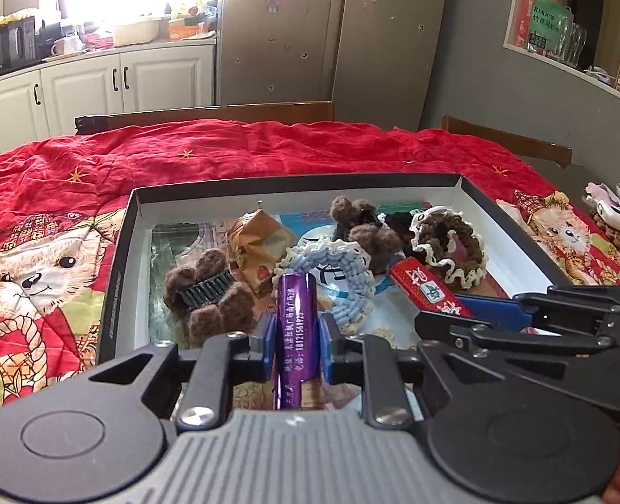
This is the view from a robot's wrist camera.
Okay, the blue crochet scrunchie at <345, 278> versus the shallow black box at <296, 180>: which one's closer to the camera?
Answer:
blue crochet scrunchie
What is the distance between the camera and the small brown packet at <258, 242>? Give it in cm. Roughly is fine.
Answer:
21
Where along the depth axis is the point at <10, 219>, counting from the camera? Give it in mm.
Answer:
228
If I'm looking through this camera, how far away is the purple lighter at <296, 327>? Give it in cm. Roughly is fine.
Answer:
13
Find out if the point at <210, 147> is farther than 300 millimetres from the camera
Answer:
yes
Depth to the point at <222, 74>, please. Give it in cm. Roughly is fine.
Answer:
107
